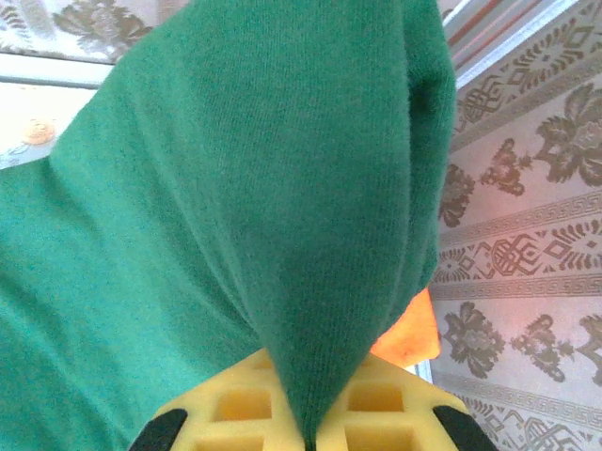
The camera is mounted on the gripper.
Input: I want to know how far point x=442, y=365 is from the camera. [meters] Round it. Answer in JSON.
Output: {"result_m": 0.37}
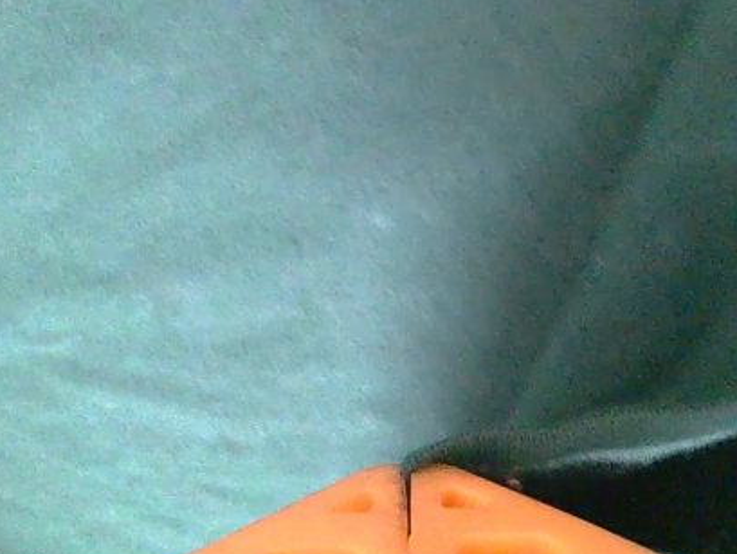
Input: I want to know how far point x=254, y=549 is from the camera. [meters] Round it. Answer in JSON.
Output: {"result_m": 0.07}
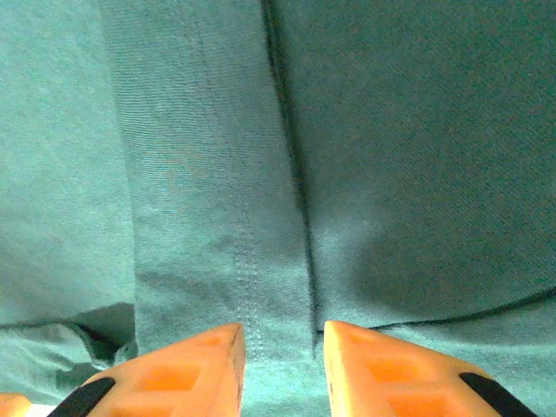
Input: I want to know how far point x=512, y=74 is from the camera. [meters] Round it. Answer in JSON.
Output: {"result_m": 0.07}
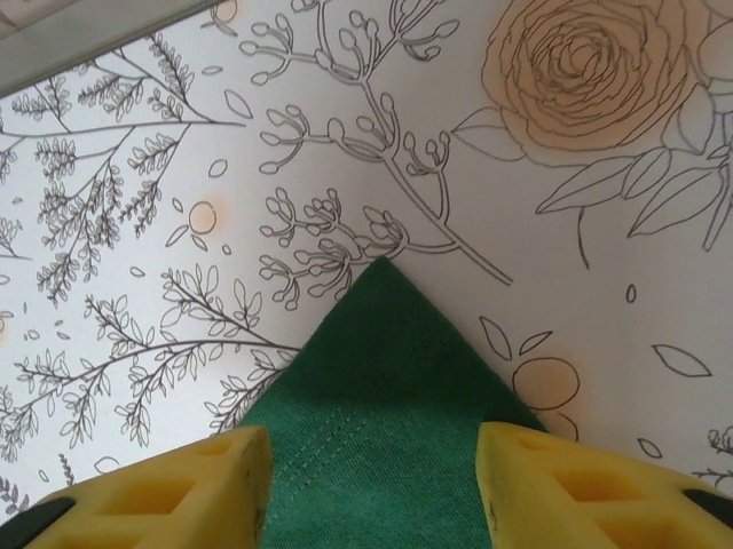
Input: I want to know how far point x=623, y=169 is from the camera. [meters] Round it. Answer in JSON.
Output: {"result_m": 0.08}
